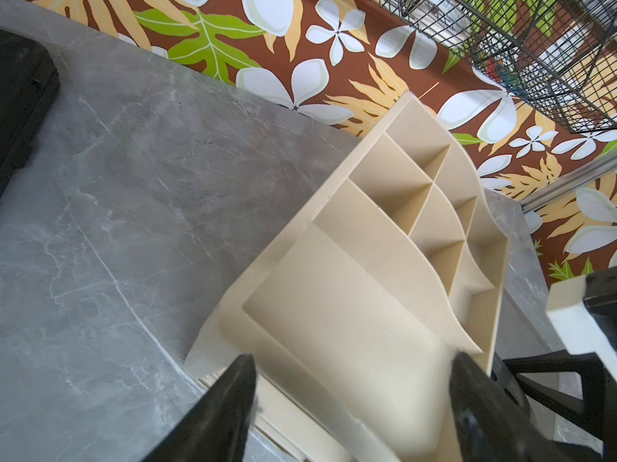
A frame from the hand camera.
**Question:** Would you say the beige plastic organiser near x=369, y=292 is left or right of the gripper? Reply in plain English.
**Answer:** To grasp the beige plastic organiser near x=369, y=292, the jaws have to slide right.

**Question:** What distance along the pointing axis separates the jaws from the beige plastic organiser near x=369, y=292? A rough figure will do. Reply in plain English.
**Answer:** The remaining forward travel before the fingers are even with the beige plastic organiser near x=369, y=292 is 9 centimetres.

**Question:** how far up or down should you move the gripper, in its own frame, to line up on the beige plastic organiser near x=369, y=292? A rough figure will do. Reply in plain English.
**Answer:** The up/down move of the end effector in its own frame that lines it up with the beige plastic organiser near x=369, y=292 is 5 centimetres down.

